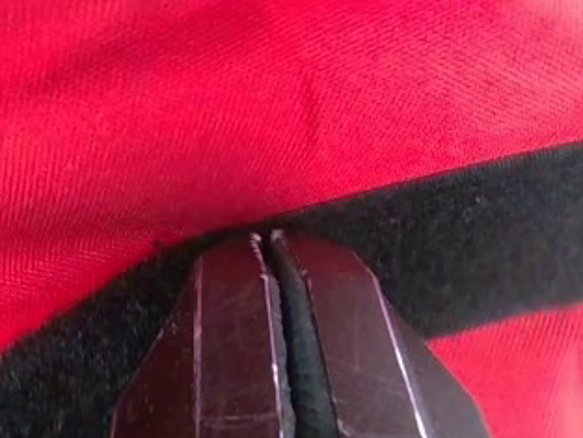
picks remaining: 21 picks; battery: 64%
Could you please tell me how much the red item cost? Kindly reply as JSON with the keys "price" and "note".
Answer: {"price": null, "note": "The price can't be told from the photo."}
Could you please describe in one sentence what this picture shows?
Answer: It is a close-up of dark, scratched gripper jaws in front of bright red fabric with a fuzzy black band running across it.
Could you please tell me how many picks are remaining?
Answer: 21 picks
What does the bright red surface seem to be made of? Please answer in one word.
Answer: Fabric
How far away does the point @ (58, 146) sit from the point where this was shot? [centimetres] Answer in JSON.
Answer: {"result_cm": 8.5}
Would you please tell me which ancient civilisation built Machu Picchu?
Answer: Machu Picchu was built by the Inca civilisation.
